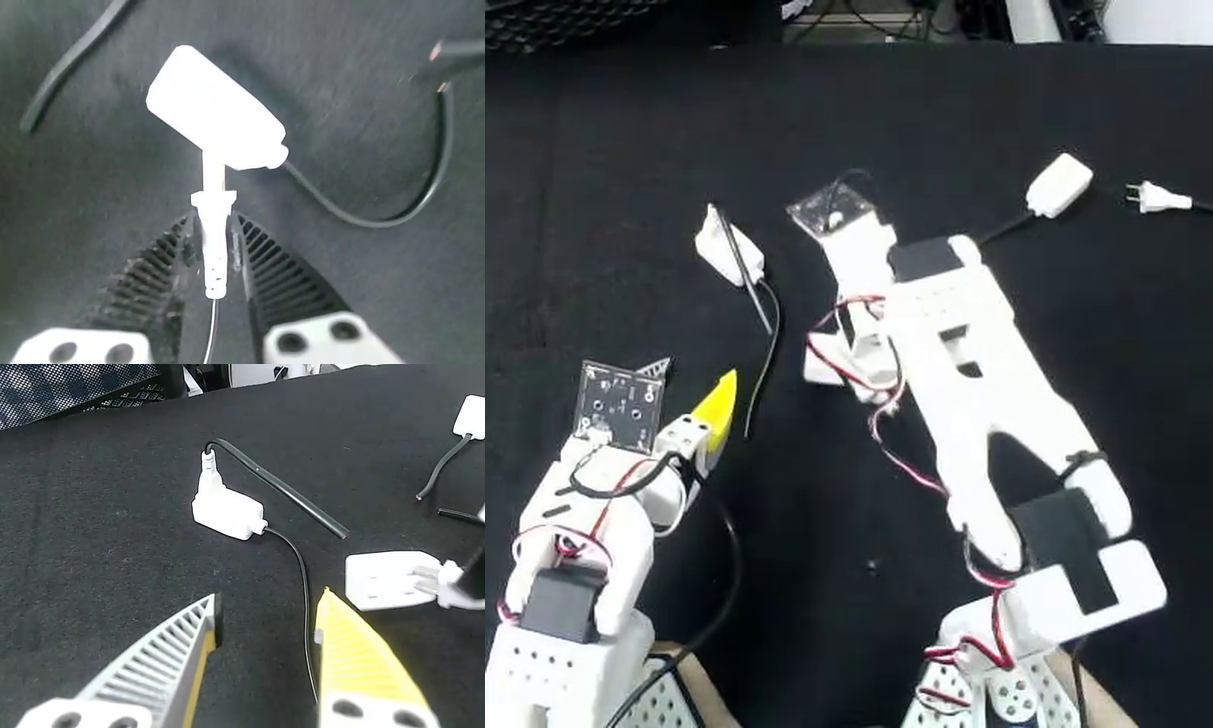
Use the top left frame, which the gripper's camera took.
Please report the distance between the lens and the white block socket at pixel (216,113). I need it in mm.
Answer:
112 mm.
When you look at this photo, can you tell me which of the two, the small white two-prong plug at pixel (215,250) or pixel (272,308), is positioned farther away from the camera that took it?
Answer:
The small white two-prong plug at pixel (215,250).
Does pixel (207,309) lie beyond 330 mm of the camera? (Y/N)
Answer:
N.
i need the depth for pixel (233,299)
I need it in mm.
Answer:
186 mm.
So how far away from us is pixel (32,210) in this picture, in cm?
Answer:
16.6 cm.
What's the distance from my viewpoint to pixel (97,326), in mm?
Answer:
81 mm.
